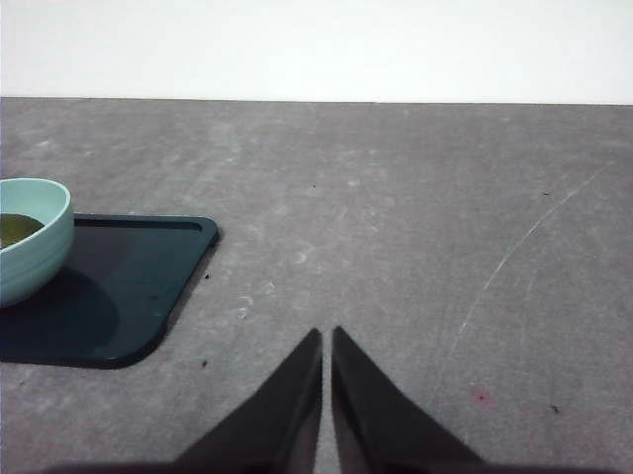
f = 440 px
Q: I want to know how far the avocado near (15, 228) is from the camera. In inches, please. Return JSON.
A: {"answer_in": 11.8}
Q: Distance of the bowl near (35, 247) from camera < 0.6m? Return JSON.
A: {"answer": true}
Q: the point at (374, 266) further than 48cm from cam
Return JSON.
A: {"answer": false}
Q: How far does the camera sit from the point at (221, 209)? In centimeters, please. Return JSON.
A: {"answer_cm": 42.2}
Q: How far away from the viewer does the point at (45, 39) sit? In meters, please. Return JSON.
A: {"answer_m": 0.701}
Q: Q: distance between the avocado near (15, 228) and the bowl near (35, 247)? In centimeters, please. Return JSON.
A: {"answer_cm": 3.4}
